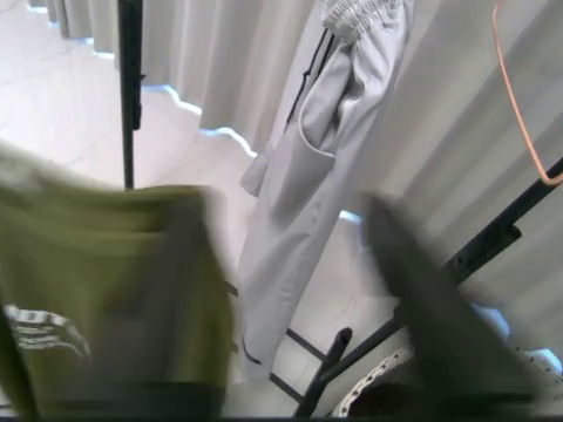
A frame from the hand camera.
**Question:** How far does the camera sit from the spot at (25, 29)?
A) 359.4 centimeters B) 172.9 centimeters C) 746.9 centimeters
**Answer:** B)

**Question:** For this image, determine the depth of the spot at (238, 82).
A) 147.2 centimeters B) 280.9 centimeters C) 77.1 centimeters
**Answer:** A)

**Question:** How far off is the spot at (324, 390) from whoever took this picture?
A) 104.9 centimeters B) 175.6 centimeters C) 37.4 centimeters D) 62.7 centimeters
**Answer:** A)

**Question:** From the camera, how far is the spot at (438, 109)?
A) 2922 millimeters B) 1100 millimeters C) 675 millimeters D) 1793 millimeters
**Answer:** B)

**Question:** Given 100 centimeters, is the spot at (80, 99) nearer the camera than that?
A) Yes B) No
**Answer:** B)

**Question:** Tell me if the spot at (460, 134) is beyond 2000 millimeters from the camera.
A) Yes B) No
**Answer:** B)

